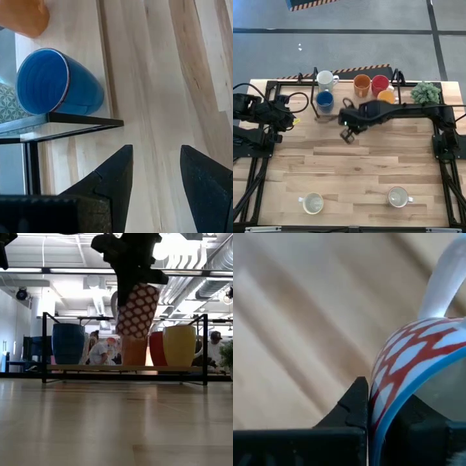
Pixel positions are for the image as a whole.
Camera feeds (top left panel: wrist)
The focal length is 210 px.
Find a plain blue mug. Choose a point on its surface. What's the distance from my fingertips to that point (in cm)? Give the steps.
Where the fingertips would meet: pixel (160, 154), depth ≈ 11.0 cm
Plain blue mug: pixel (57, 83), depth ≈ 31.2 cm
Forward = object depth − fingertip depth = 31.2 − 11.0 = 20.2 cm
Right of the fingertips ≈ -13.4 cm
Down from the fingertips ≈ -7.2 cm
Straight-line distance = √(forward² + right² + down²) = √(20.2² + (-13.4)² + (-7.2)²) = 25.3 cm
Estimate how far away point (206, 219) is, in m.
0.08
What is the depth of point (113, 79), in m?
0.39
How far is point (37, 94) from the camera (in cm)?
28.9
